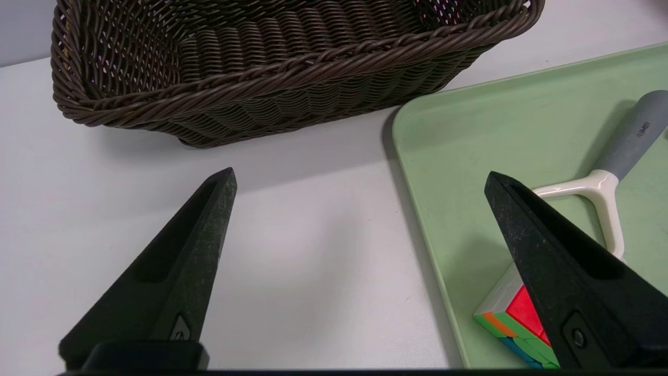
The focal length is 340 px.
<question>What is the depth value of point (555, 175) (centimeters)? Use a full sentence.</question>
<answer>Relative to the camera, point (555, 175) sits at a depth of 24.8 cm.</answer>
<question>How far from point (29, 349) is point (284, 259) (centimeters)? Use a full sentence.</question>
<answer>The estimated distance from point (29, 349) to point (284, 259) is 19.0 cm.</answer>
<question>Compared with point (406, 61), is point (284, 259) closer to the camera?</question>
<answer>No.</answer>
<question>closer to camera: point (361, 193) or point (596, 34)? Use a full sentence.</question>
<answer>The nearer to the camera, of point (361, 193) and point (596, 34), is point (361, 193).</answer>
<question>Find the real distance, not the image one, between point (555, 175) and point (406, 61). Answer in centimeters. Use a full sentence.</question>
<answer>A straight line from point (555, 175) to point (406, 61) would be 14.9 cm long.</answer>
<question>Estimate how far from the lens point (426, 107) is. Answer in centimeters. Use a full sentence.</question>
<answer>The camera sees point (426, 107) at a depth of 27.8 cm.</answer>
